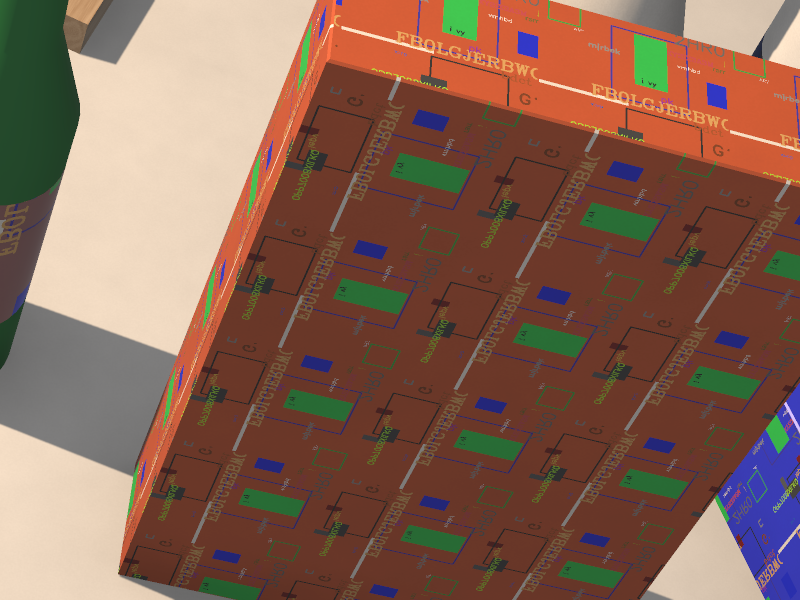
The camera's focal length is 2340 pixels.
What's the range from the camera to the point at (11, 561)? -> 86.9 cm
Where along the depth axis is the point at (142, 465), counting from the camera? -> 88.5 cm
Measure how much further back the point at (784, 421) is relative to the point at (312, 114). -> 25.5 cm
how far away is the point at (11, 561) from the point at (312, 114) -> 26.6 cm
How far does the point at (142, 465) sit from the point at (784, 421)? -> 25.8 cm
